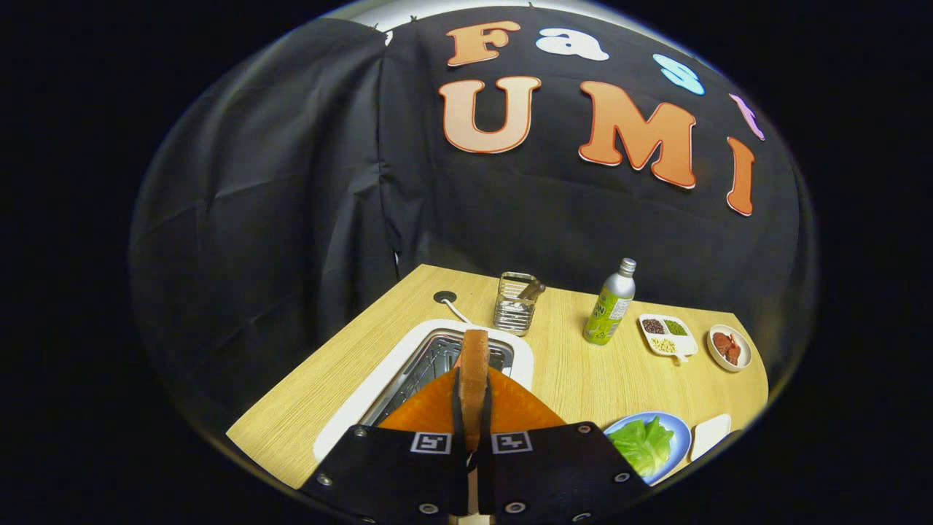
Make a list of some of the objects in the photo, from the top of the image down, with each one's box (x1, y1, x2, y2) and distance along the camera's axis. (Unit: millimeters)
orange letter: [439, 77, 541, 153]; 610 mm
green spray bottle: [583, 258, 636, 346]; 358 mm
metal wire basket: [493, 272, 536, 336]; 427 mm

